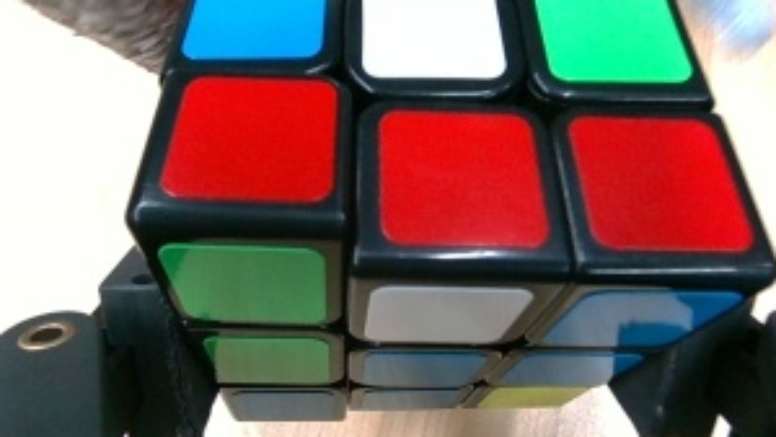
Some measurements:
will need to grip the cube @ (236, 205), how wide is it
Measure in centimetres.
2.2 centimetres
